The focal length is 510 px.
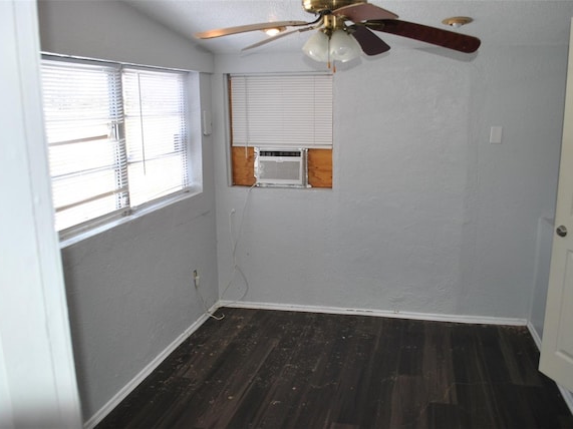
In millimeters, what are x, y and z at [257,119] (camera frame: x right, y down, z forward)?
(-225, -733, 3936)

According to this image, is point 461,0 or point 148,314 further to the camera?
point 148,314

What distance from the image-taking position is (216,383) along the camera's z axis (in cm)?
302

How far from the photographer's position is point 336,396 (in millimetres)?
2888

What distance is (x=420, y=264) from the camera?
3813mm

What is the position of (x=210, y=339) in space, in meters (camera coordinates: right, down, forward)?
(-0.54, 0.88, 3.61)

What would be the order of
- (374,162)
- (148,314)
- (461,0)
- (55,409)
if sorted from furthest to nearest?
(374,162) > (148,314) > (461,0) > (55,409)

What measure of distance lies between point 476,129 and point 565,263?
125 cm

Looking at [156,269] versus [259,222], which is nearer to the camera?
[156,269]

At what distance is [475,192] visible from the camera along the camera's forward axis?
363 centimetres

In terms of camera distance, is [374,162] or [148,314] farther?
[374,162]

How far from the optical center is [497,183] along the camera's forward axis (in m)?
3.59

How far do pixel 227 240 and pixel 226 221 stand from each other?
158 millimetres

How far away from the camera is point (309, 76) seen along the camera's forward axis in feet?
12.4

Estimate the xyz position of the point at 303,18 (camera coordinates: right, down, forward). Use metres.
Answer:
(0.10, -1.11, 2.87)

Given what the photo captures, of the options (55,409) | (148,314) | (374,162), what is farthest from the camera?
(374,162)

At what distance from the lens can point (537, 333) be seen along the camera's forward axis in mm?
3468

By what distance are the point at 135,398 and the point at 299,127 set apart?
2182mm

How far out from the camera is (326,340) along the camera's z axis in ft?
11.7

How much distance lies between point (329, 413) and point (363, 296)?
1361 mm

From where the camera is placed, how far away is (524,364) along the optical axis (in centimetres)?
320

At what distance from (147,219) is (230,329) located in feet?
3.78

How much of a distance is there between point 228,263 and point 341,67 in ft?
5.80
